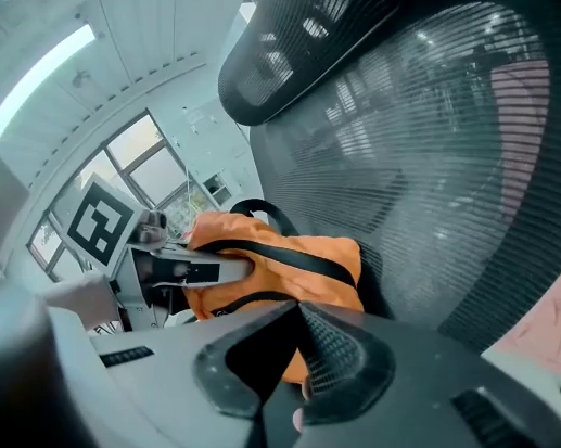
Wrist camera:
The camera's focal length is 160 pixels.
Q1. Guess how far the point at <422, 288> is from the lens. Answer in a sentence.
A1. The depth of the point at <422, 288> is 12.6 cm.

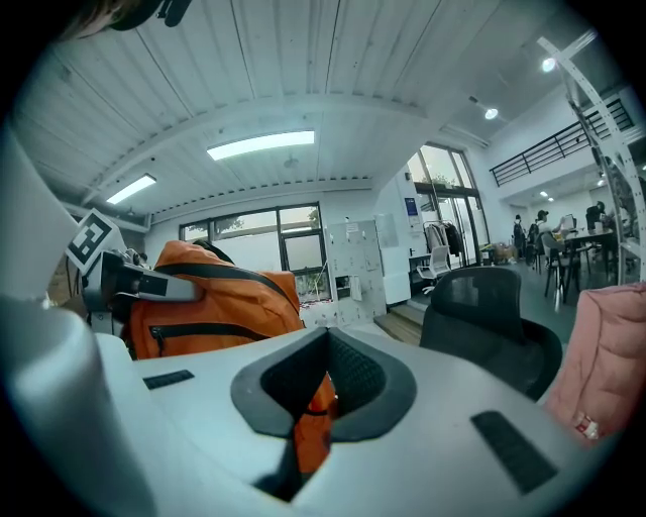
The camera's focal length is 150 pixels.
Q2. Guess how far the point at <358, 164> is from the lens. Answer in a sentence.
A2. The depth of the point at <358, 164> is 261.6 cm.

